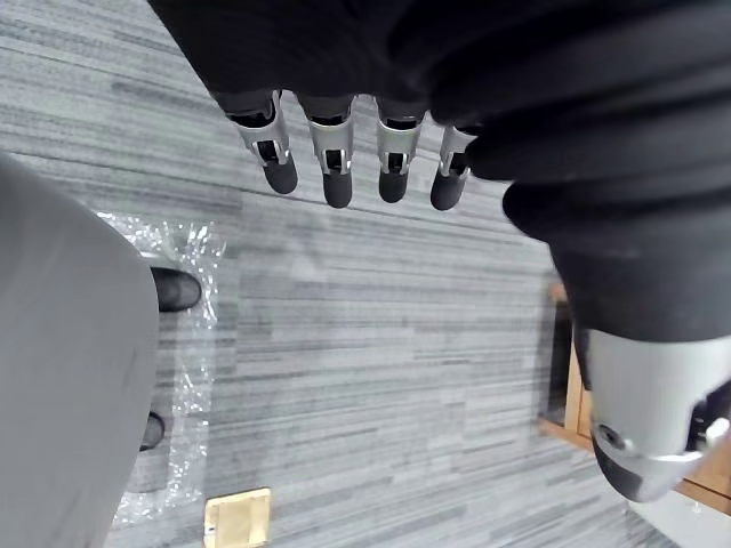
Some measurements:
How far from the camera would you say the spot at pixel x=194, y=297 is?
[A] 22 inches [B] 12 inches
A
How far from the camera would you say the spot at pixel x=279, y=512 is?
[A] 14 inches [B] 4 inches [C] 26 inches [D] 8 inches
C
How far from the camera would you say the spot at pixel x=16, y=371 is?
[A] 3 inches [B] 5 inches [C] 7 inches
B
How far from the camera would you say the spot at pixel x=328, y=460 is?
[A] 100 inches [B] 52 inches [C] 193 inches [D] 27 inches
D
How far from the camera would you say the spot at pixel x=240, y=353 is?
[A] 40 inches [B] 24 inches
B
